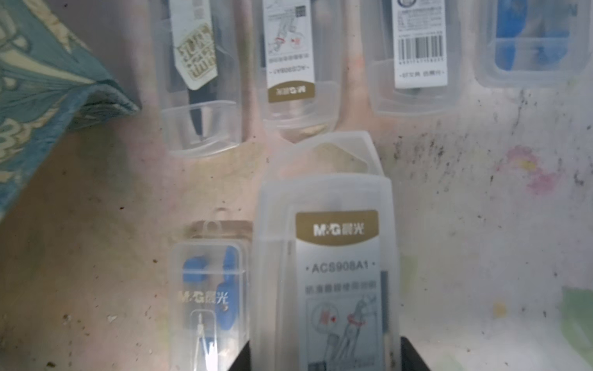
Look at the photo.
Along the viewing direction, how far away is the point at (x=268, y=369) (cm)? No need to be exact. ~7 cm.
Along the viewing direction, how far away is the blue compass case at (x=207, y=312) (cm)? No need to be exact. ~14 cm.
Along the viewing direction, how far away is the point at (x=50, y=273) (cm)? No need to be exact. ~18 cm.
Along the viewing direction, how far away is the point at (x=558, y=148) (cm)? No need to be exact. ~12 cm.
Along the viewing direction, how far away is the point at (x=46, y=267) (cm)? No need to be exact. ~18 cm.
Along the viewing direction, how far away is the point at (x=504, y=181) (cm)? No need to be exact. ~13 cm.
